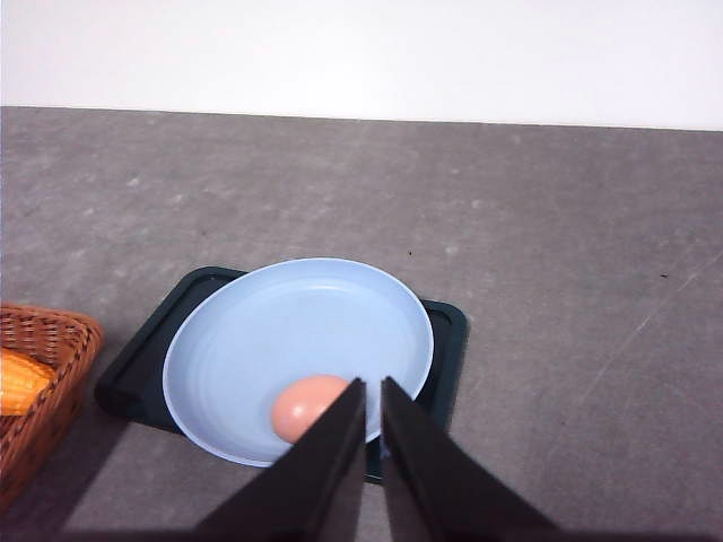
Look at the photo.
In this image, the depth of the surface at (646,268) is roughly 47.3cm.
In this image, the depth of the surface at (525,149) is roughly 65.4cm.
In this image, the depth of the surface at (172,448) is roughly 36.2cm.
